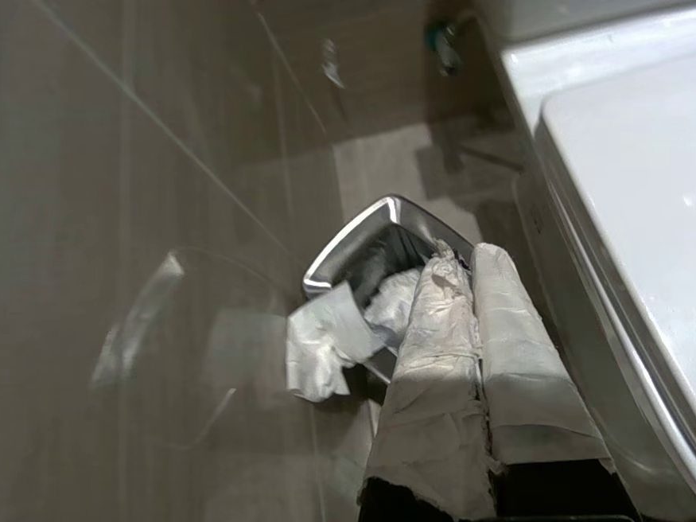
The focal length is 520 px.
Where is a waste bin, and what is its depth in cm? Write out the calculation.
Location: (382, 245)
Endpoints: (302, 283), (441, 223)
Span in the image = sqrt((441 - 302)**2 + (283 - 223)**2) = 151 px
Real span ~ 17.8 cm
Distance = focal length * real span / span in the image = 520 * 17.8 / 151 = 61.3 cm
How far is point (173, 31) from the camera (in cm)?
43.4
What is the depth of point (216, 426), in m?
0.37
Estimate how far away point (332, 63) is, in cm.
82.6
